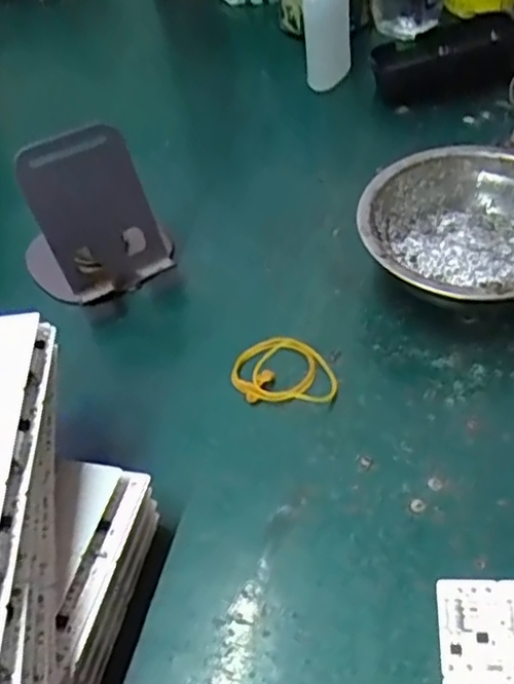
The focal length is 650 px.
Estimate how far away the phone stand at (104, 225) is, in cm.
36.8
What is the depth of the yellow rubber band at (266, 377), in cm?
34.6
